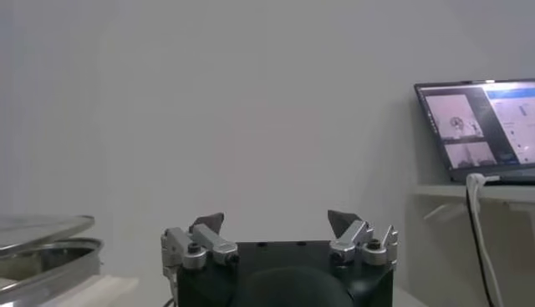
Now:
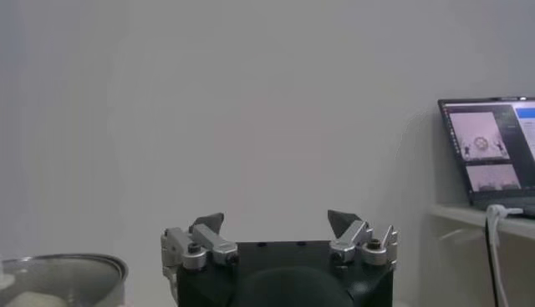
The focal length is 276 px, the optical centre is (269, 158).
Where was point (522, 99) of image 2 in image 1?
[491, 82]
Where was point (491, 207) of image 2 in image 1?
[469, 176]
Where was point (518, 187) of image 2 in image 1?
[494, 162]
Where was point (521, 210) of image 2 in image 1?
[498, 177]
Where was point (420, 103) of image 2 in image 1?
[397, 88]
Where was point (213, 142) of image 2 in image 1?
[195, 131]
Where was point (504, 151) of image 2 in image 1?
[478, 130]
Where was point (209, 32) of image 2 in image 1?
[188, 23]
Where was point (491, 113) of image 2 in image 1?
[463, 95]
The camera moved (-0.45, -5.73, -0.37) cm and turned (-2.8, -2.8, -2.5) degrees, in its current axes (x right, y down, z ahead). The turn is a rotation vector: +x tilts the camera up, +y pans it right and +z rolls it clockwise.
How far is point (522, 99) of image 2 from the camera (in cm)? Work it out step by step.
Same point in image 1: (491, 82)
Lens distortion: small
Without the rotation = (491, 82) rotated by (2.8, 2.8, 2.5) degrees = (521, 74)
Disparity in y = 74 - 99 = -25 px
Pixels from centre = 74 - 158 = -84 px
Depth = (focal length * move down - pixels from centre * move ahead) / disparity = (276 * (-5.73) - (-84) * (-0.37)) / (-25) = (-1581.48 - 31.08) / (-25) = -1612.56 / (-25) = 64.5 cm
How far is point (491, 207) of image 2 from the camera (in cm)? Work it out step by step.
Same point in image 1: (469, 176)
Lens distortion: small
Without the rotation = (469, 176) rotated by (2.8, 2.8, 2.5) degrees = (489, 172)
Disparity in y = 172 - 207 = -35 px
Pixels from centre = 172 - 158 = 14 px
Depth = (focal length * move down - pixels from centre * move ahead) / disparity = (276 * (-5.73) - 14 * (-0.37)) / (-35) = (-1581.48 - (-5.18)) / (-35) = -1576.3 / (-35) = 45.0 cm
